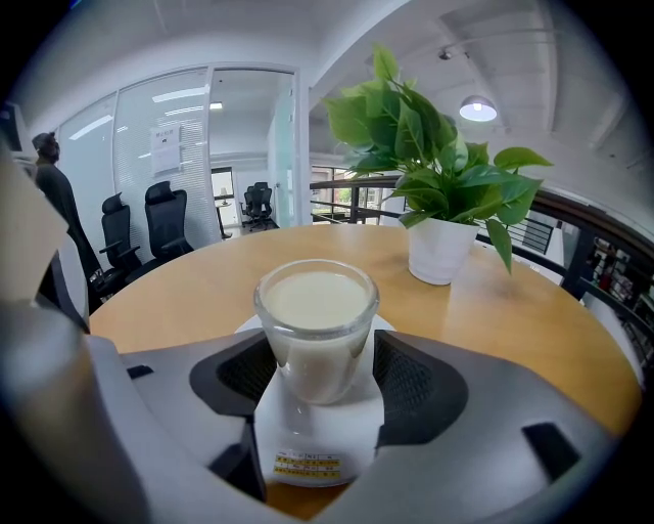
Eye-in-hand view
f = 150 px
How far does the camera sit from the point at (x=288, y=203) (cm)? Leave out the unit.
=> 198.2
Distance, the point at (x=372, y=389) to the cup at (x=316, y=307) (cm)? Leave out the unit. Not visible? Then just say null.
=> 7.8
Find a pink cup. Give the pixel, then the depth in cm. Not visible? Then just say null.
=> null
